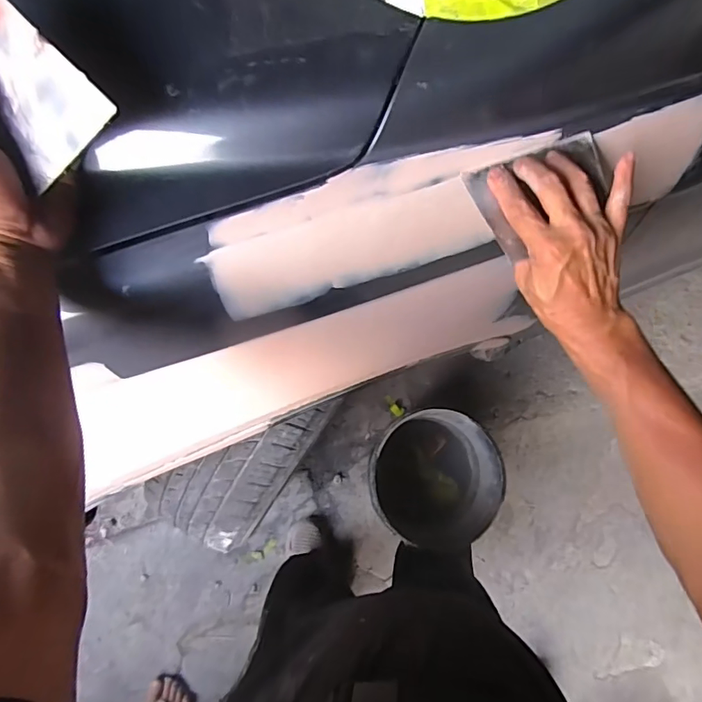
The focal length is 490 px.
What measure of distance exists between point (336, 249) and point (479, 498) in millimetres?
918

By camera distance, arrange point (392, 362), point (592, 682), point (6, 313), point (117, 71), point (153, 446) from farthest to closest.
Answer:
point (592, 682)
point (392, 362)
point (153, 446)
point (117, 71)
point (6, 313)

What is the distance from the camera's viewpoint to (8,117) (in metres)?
0.351

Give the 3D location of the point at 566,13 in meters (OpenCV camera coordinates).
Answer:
(0.165, -0.256, 0.382)

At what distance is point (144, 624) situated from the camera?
49.53 inches

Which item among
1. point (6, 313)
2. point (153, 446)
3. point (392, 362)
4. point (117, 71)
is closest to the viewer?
point (6, 313)

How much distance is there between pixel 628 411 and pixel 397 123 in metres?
0.291

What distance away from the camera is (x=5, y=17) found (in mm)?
333

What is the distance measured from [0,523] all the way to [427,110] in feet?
1.332

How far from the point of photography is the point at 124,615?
1250mm

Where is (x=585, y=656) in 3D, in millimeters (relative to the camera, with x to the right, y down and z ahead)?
(624, 814, 1230)

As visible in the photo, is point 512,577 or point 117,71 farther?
point 512,577

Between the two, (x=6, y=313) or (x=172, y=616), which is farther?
(x=172, y=616)

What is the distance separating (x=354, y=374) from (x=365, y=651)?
0.284 meters

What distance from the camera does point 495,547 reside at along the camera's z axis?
4.198ft

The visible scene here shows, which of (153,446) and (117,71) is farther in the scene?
(153,446)

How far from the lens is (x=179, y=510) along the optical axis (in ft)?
2.649

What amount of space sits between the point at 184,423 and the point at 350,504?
0.898 meters

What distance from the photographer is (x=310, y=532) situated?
1273 mm

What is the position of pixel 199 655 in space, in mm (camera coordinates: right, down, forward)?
(-388, 786, 1232)

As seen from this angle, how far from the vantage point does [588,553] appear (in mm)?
1321

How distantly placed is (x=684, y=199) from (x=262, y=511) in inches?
37.77

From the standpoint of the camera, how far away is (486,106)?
1.446ft
